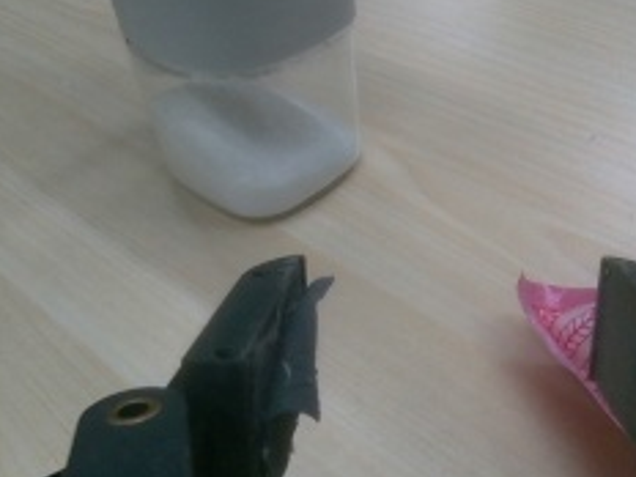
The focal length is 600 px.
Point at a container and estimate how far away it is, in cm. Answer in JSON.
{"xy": [245, 80], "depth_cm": 19.6}
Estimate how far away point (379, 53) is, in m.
0.341
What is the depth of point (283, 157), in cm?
22.9
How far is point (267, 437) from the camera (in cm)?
7.6
